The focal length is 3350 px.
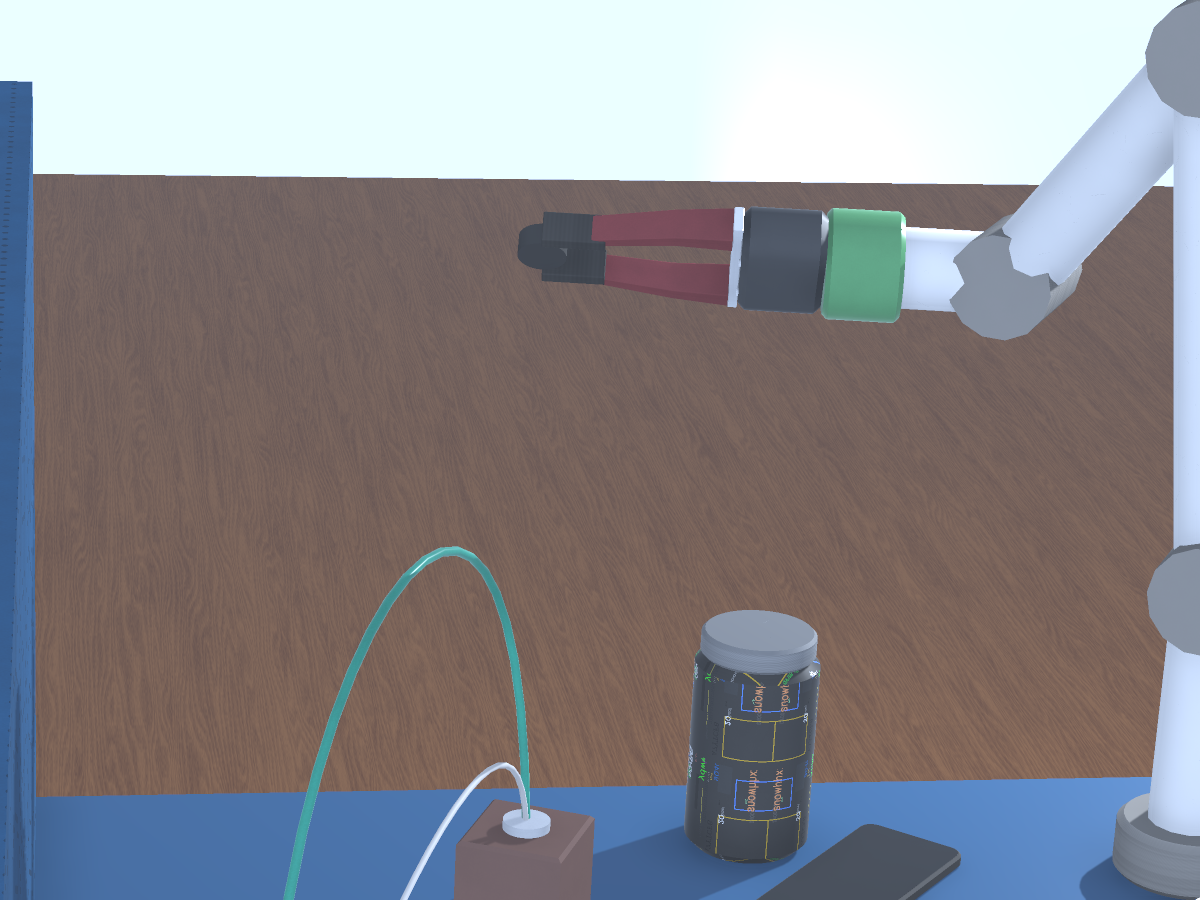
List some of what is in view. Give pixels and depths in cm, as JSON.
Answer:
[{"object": "jar", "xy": [752, 736], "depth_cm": 196.0}]

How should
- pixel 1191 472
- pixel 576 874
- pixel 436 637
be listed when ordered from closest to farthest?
pixel 576 874 → pixel 1191 472 → pixel 436 637

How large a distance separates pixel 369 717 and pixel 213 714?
0.603ft

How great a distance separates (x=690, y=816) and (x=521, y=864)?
0.31 meters

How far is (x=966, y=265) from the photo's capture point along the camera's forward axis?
6.672 ft

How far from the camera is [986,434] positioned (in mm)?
5100

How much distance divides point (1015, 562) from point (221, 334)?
1472 mm

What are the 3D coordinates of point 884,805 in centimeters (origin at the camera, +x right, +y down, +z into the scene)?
(17.7, 22.1, 208.1)

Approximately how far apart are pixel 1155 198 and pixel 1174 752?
15.399 feet

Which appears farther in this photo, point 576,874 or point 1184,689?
point 1184,689

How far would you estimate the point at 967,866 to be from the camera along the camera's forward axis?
200.4 centimetres

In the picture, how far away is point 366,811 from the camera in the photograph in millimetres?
2035

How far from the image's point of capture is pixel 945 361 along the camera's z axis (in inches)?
214.55

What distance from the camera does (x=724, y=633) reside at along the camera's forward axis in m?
1.97

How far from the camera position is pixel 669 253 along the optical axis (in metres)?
5.99

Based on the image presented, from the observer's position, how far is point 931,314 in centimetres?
570.5

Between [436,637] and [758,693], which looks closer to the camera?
[758,693]

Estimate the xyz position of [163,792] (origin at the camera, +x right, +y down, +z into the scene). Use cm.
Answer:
(-48.7, 38.2, 374.1)
